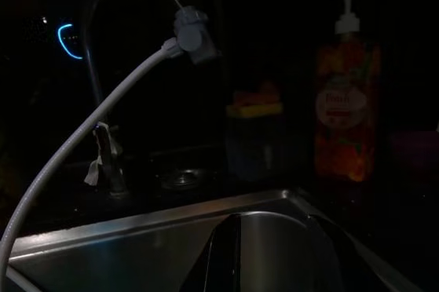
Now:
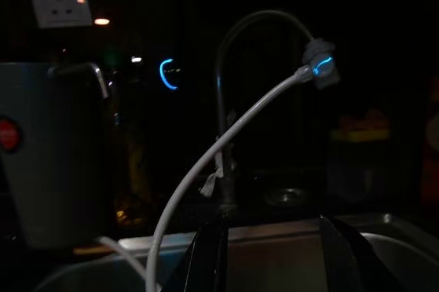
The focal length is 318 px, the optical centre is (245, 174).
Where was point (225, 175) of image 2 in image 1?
[105, 162]
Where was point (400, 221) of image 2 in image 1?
[295, 197]
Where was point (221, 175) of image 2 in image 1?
[100, 162]
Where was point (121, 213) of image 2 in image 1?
out of view
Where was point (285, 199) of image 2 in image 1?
[182, 182]
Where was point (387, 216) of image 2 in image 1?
[284, 192]
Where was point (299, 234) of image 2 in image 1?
[193, 218]
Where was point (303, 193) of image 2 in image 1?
[202, 173]
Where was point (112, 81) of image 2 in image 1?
out of view
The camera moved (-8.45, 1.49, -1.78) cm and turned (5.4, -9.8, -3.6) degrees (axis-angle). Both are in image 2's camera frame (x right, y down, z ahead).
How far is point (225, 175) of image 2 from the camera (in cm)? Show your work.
In image 1: (105, 162)
Lens distortion: small
Without the rotation = (105, 162) rotated by (-5.4, 9.8, 3.6) degrees = (166, 185)
Shift in x = 166 - 225 = -59 px
Pixels from centre = 166 - 245 = -79 px
Depth = (focal length × move right - pixels from centre × move ahead) / shift = (318 × (-8.45) - (-79) × (-1.78)) / (-59) = (-2687.1 - 140.62) / (-59) = -2827.72 / (-59) = 47.9 cm
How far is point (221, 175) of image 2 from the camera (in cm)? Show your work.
In image 1: (100, 162)
Lens distortion: small
Without the rotation = (100, 162) rotated by (-5.4, 9.8, 3.6) degrees = (162, 185)
Shift in x = 162 - 221 = -59 px
Pixels from centre = 162 - 245 = -83 px
Depth = (focal length × move right - pixels from centre × move ahead) / shift = (318 × (-8.45) - (-83) × (-1.78)) / (-59) = (-2687.1 - 147.74) / (-59) = -2834.84 / (-59) = 48.0 cm
